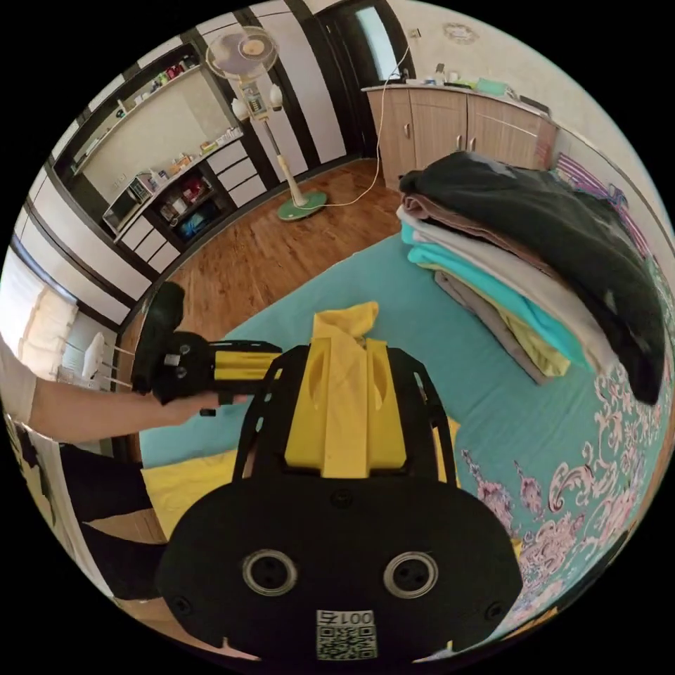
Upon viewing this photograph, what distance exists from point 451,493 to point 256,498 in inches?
2.22

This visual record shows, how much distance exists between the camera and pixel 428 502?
0.042 meters

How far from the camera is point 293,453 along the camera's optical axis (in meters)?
0.061

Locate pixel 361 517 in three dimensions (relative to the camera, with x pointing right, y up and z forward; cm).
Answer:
(0.6, -4.5, 4.0)

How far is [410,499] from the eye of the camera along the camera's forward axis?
0.142 feet

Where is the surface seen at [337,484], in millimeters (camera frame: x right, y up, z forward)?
(-1, -39, 48)

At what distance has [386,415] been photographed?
0.074m

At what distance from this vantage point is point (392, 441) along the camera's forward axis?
2.55 inches

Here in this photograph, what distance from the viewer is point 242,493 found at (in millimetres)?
44

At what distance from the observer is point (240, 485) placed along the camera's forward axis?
0.151ft

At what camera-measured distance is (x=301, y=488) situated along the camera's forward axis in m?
0.047

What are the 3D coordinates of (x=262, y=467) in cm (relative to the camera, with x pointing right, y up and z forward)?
(-2.6, -4.1, 5.6)

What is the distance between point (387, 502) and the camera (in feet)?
0.142
